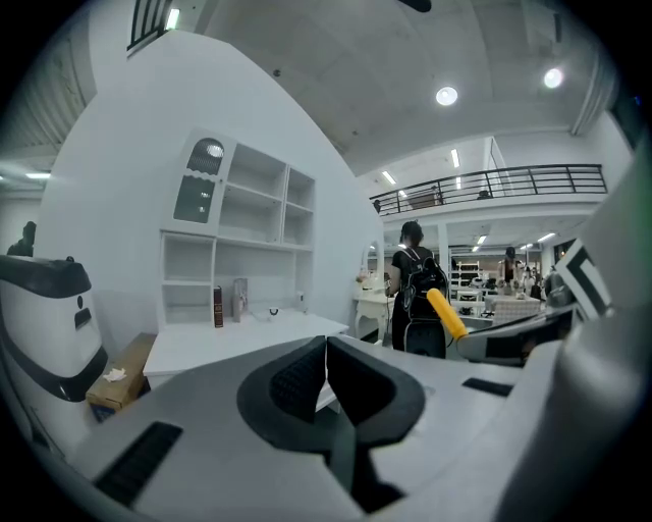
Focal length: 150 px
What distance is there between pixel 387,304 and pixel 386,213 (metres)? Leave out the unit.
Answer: 3.95
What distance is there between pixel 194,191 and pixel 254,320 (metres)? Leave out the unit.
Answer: 0.87
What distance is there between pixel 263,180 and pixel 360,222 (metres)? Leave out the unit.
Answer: 1.49
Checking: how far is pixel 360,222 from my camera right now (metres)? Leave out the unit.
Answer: 2.23
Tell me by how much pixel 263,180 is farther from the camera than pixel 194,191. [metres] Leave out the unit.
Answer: 0.53
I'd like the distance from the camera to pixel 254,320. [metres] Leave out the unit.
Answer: 0.95
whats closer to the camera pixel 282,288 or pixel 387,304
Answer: pixel 282,288
